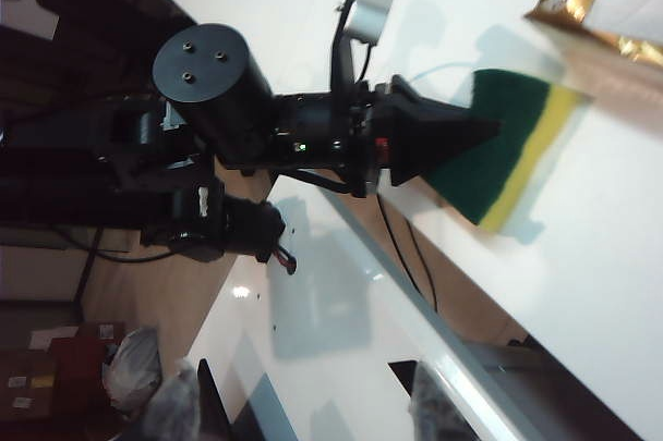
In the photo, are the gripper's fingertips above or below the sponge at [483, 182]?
Below.

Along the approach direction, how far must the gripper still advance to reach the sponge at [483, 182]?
9.3in.

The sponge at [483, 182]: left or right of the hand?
Right.

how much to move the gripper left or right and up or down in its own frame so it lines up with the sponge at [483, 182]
3.7in right; 4.1in down.

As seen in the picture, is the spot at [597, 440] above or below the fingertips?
Below.

